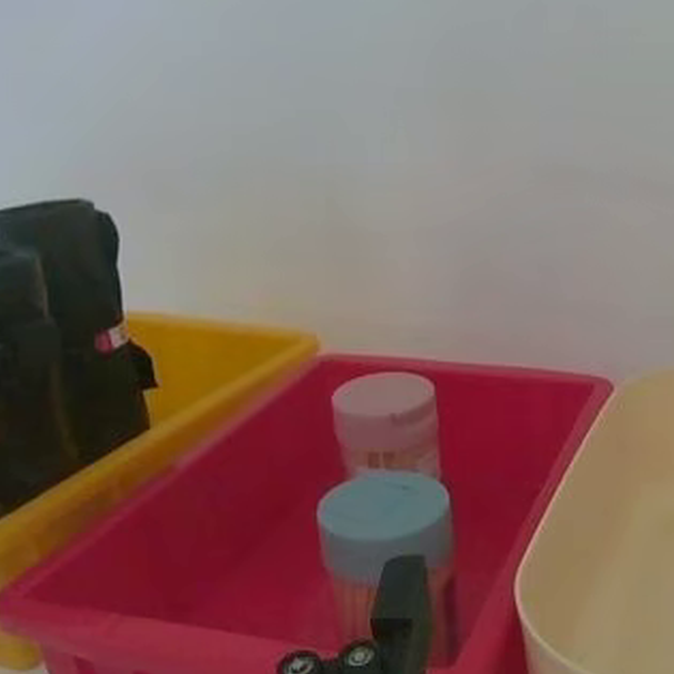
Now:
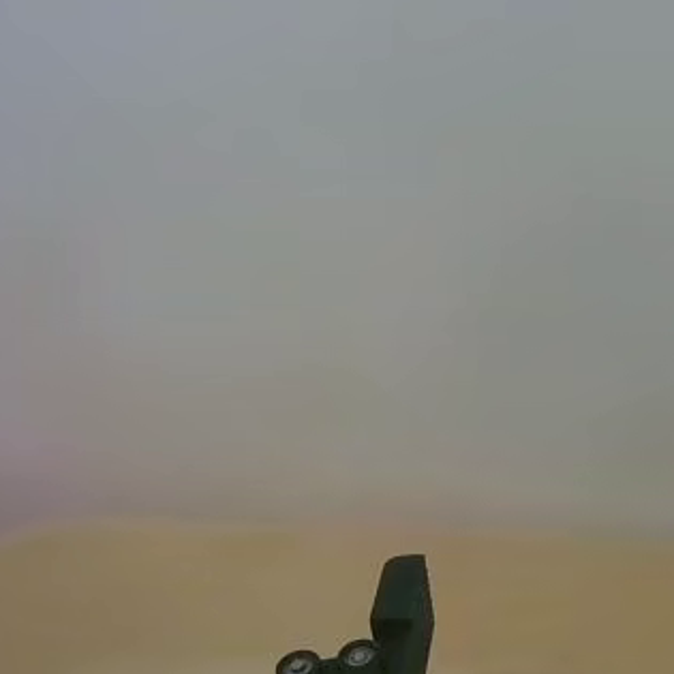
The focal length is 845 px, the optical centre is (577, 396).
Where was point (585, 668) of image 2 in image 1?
out of view
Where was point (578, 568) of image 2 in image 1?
out of view
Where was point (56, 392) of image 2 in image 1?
[669, 305]
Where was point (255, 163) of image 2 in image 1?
out of view
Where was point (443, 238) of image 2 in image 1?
out of view
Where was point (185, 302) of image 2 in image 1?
out of view
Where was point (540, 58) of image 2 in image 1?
out of view
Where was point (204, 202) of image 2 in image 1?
out of view
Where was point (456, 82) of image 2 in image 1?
out of view
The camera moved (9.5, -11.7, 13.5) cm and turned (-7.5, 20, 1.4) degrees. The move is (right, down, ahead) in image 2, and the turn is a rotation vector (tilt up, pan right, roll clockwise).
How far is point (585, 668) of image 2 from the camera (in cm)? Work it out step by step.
In image 1: out of view, so can't triangulate
Depth by eye ≈ 35.4 cm
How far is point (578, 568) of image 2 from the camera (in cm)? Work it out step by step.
In image 1: out of view, so can't triangulate
Depth by eye ≈ 33.4 cm
